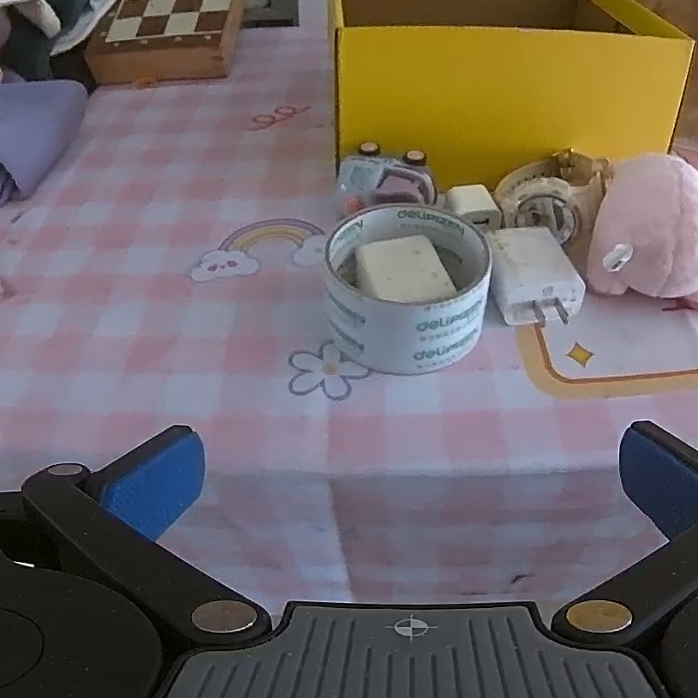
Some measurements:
(1) Could you tell me the width of the grey-white tape roll at (404, 339) (centimeters)? Tell me briefly.
Solution: The grey-white tape roll at (404, 339): about 7.4 cm.
(2) whats closer to the camera the pale pink plush toy or the bright yellow cardboard box
Tell me briefly.
Solution: The pale pink plush toy is nearer the lens.
(3) The bright yellow cardboard box at (480, 68) to the white charger at (538, 289), how far (centimeters)? Tell me briefly.
Solution: They're about 14.4 cm apart.
(4) What depth would a depth sensor at the camera report for the grey-white tape roll at (404, 339) (centimeters)? Tell me briefly.
Solution: I'd say 29.0 cm.
